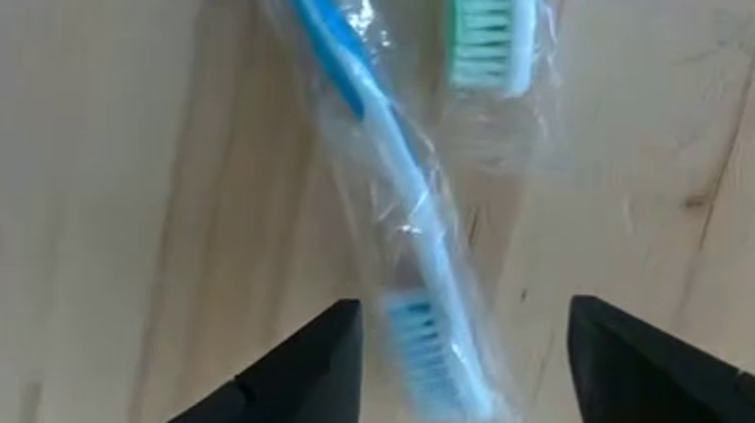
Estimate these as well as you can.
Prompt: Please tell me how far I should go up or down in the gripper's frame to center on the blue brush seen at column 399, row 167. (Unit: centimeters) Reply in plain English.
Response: The up/down offset of the blue brush seen at column 399, row 167 from the tool axis, in gripper coordinates, is 2.2 cm up.

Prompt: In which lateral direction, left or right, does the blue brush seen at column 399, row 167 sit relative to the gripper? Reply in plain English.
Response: Looks like left.

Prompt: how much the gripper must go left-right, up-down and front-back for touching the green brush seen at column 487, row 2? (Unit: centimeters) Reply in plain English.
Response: Looks like 0.3 cm to the right, 5.3 cm up and 3.0 cm forward.

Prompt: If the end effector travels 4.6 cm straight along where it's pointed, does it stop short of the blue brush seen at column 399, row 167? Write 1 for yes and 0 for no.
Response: 0

